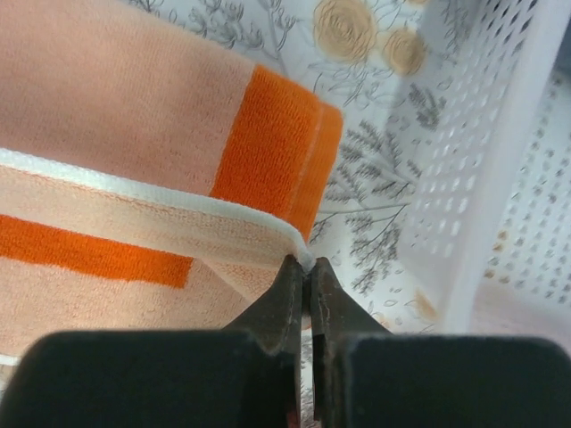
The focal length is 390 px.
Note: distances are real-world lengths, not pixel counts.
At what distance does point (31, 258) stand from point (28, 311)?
0.027 m

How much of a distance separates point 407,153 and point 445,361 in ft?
0.734

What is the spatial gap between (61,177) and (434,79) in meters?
0.213

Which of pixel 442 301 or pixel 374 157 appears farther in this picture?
pixel 374 157

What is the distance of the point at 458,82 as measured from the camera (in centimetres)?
23.0

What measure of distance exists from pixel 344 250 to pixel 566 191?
0.611 feet

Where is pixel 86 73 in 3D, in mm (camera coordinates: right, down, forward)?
(-91, -65, 184)

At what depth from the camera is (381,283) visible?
0.246 metres

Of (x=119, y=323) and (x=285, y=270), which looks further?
(x=119, y=323)

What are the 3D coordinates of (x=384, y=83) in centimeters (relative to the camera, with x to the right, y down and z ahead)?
(6.1, -7.9, 23.2)

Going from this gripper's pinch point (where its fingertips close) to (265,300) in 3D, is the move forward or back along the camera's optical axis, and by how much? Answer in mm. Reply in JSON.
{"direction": "back", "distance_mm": 50}

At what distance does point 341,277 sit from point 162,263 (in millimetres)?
105

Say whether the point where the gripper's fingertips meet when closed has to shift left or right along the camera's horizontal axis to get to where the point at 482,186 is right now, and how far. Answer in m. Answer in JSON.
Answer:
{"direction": "right", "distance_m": 0.063}

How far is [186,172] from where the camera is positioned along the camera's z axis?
7.76 inches

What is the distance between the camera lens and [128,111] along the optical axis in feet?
0.621

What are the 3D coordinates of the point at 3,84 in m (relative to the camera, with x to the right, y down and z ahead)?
(-0.124, -0.057, 0.178)

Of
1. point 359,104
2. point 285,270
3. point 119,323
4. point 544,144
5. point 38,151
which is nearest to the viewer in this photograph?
point 285,270

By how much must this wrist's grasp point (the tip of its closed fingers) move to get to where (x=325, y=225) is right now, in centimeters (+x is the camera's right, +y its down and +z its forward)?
(1.5, -1.2, 8.3)

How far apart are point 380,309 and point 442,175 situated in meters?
0.099

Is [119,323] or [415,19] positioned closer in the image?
[119,323]

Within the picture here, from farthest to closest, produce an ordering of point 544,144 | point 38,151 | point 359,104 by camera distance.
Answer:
point 544,144, point 359,104, point 38,151

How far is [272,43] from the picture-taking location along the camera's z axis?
213 mm

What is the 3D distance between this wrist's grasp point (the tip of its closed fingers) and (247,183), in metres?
0.068

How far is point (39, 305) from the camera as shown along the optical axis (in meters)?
0.197

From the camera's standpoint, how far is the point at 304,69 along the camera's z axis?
219 mm

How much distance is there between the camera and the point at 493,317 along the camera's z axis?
0.264 metres

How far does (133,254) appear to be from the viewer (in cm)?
20.1
